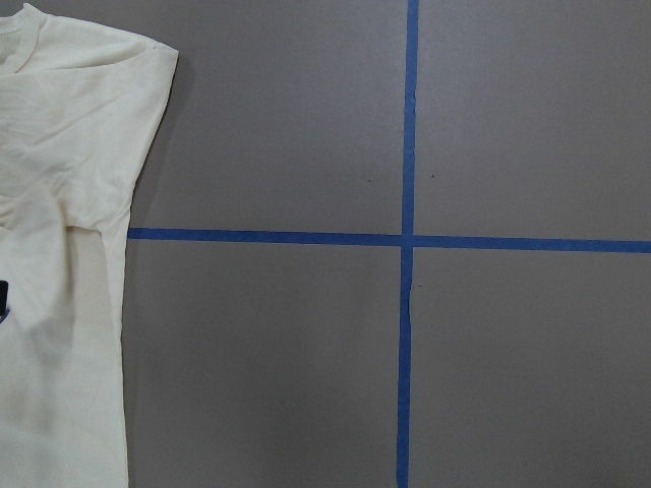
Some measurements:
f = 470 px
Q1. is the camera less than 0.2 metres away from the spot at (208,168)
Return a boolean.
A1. False

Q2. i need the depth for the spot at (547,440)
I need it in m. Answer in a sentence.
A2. The camera is separated from the spot at (547,440) by 0.379 metres.

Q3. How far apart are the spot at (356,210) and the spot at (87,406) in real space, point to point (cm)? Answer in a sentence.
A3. Taking depth into account, the spot at (356,210) and the spot at (87,406) are 28.1 centimetres apart.

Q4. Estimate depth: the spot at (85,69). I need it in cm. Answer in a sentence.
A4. The camera sees the spot at (85,69) at a depth of 43.2 centimetres.

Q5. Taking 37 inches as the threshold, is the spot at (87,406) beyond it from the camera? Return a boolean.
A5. False

